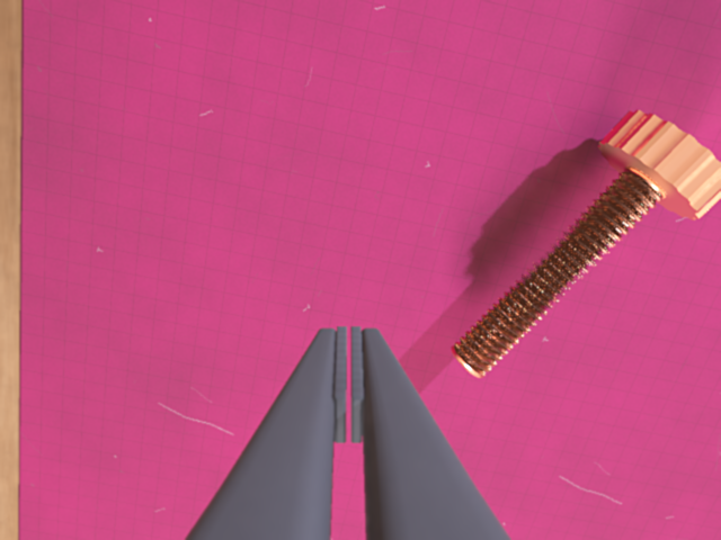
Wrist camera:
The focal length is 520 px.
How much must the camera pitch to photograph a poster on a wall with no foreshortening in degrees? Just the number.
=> 71
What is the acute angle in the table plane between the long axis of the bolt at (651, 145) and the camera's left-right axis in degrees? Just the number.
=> 51
